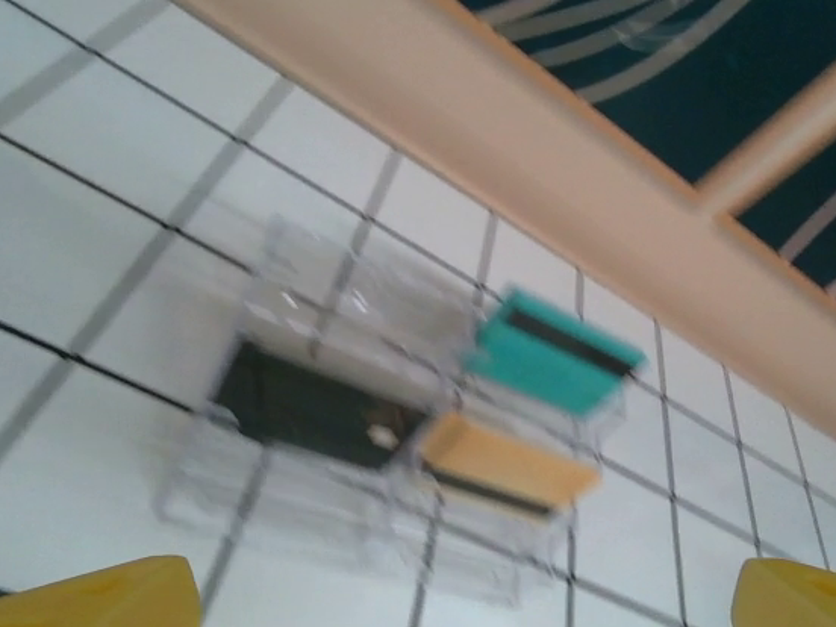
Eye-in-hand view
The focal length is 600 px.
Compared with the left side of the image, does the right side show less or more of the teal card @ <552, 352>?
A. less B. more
B
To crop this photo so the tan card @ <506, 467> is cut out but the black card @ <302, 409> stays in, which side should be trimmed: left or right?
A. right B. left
A
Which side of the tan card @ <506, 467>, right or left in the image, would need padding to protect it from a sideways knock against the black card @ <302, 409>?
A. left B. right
A
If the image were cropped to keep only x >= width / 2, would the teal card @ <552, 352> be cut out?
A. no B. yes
A
